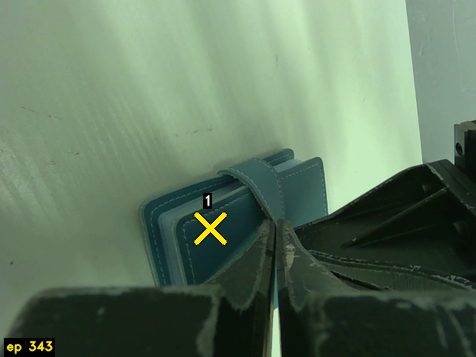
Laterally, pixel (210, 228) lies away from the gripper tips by 25mm left.
